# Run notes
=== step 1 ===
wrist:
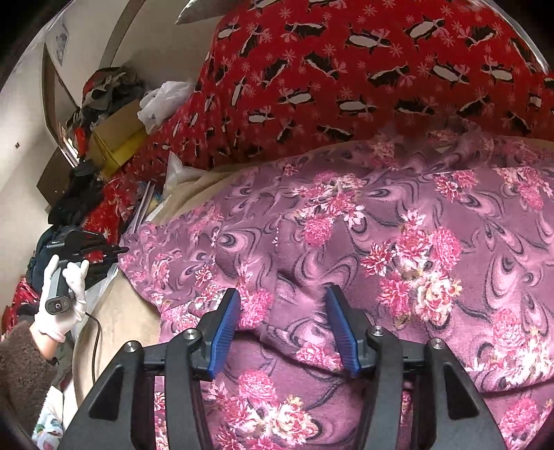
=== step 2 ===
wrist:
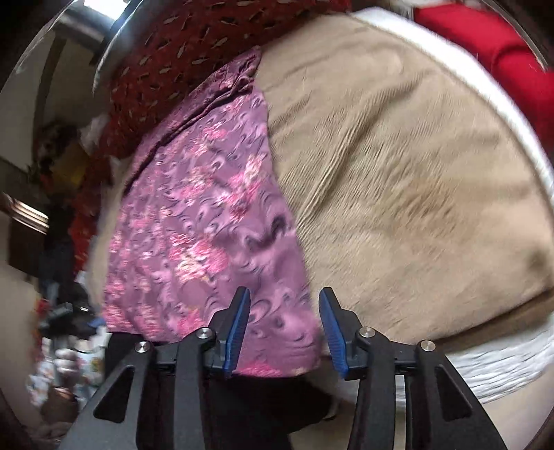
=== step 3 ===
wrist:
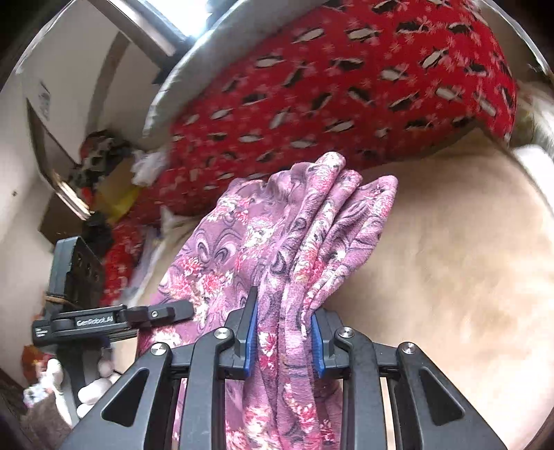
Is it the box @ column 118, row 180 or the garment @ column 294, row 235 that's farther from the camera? The box
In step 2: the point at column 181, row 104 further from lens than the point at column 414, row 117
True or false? True
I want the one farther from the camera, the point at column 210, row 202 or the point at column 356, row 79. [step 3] The point at column 210, row 202
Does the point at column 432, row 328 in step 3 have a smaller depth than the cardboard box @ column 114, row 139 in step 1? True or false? True
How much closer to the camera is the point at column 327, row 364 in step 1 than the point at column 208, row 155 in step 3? 0.374 m
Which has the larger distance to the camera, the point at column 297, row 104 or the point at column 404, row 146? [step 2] The point at column 297, row 104
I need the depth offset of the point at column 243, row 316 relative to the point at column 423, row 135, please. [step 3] Approx. -0.181 m
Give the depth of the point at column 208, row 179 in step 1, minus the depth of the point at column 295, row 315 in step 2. 0.234 m
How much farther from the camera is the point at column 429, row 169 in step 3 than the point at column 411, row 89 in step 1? 0.056 m
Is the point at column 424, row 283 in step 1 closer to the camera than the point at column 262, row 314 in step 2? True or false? True
